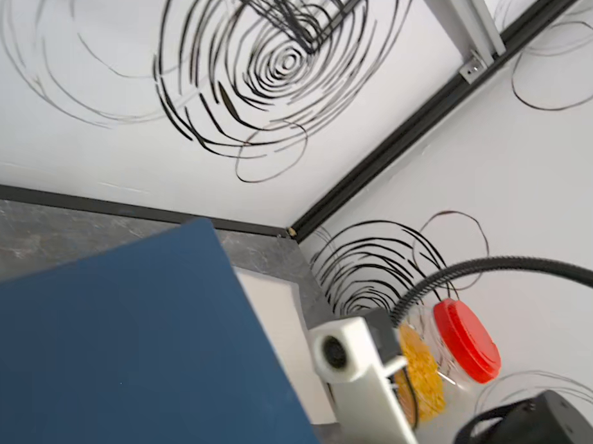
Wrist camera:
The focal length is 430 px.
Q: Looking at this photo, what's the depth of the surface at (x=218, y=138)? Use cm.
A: About 57.4 cm.
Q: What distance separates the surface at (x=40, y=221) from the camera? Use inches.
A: About 16.6 in.
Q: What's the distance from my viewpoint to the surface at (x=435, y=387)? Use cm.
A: About 55.8 cm.
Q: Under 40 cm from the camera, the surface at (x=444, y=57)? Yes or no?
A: No.
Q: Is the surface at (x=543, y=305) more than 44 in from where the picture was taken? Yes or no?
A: No.
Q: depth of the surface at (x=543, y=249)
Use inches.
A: About 26.0 in.
